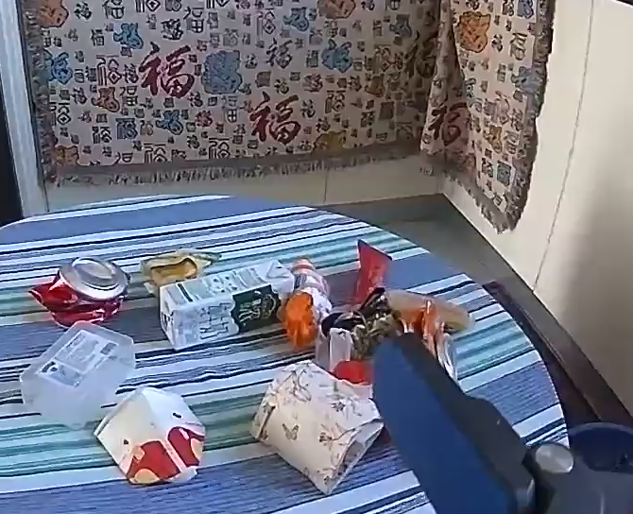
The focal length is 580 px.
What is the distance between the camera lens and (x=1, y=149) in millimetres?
1062

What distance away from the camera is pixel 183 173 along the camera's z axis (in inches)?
50.64

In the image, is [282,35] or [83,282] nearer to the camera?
[83,282]

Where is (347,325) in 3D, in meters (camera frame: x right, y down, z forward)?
(0.028, 0.058, 0.495)

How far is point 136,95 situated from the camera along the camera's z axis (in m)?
1.15

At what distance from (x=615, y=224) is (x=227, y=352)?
77.2cm

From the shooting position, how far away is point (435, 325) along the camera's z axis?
1.584 feet

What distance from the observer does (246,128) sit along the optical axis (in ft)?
4.16

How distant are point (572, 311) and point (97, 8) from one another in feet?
3.75

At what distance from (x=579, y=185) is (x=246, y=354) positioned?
0.80m

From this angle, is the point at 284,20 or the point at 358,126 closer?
the point at 284,20

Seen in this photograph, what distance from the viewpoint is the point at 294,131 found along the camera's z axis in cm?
131.2

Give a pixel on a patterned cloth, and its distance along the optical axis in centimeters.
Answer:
(237,39), 114.8 centimeters

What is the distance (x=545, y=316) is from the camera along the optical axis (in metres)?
1.19

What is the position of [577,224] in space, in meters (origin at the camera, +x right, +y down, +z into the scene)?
(0.518, -0.039, 1.048)

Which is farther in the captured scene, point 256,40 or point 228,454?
point 256,40

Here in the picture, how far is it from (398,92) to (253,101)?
0.36 m

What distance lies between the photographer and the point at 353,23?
1.21 metres

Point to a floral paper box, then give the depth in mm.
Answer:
[317,423], 380 mm

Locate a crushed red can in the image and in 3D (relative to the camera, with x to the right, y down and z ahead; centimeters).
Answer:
(86, 286), at (-20.2, 3.0, 48.5)

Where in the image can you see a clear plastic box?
(76,371)
